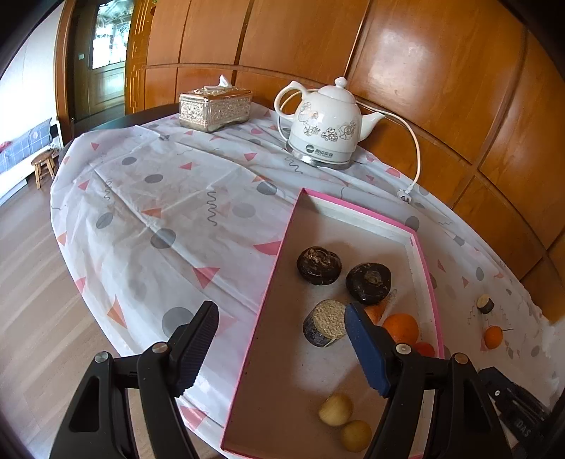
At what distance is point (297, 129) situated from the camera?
391mm

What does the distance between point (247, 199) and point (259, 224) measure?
5.1cm

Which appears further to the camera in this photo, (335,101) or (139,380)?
(335,101)

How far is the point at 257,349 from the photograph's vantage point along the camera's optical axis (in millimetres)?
157

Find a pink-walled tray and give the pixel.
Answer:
(276, 278)

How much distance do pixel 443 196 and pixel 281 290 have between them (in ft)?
1.614

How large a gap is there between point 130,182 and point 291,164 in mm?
279

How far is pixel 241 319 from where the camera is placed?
0.174m

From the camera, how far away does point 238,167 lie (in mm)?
325

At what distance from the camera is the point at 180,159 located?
0.335 meters

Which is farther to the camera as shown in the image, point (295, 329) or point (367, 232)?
point (367, 232)

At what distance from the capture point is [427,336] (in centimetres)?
18.2

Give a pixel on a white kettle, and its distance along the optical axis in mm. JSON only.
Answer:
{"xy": [325, 130], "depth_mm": 361}

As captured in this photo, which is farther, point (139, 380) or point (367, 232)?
point (367, 232)

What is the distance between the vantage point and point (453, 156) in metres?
0.358

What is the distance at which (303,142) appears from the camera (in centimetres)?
39.5

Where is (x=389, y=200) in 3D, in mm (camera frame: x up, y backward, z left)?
(79, -338, -189)

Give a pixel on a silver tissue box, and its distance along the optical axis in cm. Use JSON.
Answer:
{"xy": [215, 105], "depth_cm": 40.1}

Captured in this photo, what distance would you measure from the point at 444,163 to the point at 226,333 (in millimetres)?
554

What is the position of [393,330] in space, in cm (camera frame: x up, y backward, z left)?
(-7.4, -16.1, -9.9)
